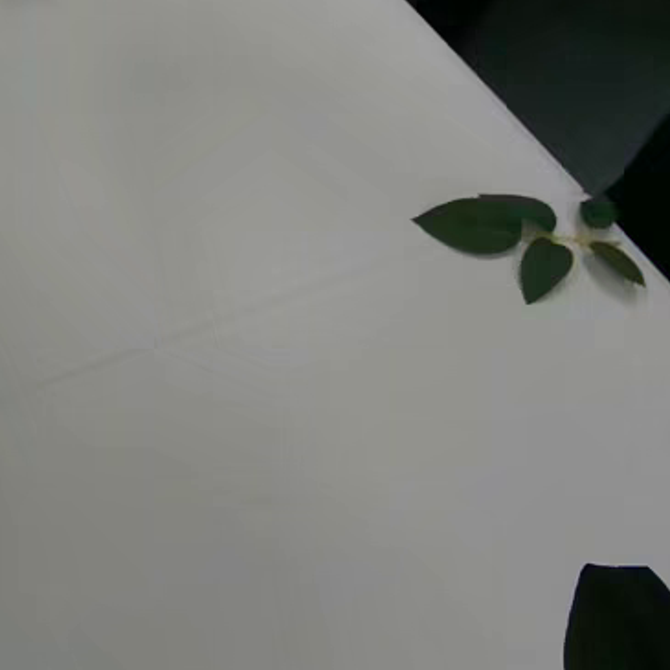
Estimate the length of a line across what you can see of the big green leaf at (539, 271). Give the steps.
Actual size ≈ 2.6 cm
Edges: (522, 263), (558, 281)
Size in the image = √((558 - 522)² + (281 - 263)²) = 40 px
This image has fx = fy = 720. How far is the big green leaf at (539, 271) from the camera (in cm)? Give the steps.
Depth = focal length × actual size / size in the image = 720 × 2.6 / 40 = 46.8 cm
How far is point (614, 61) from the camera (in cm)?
185.5
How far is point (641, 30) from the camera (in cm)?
194.3
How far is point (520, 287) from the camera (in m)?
0.495
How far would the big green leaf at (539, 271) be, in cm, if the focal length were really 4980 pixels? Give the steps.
Depth = focal length × actual size / size in the image = 4980 × 2.6 / 40 = 323.7 cm
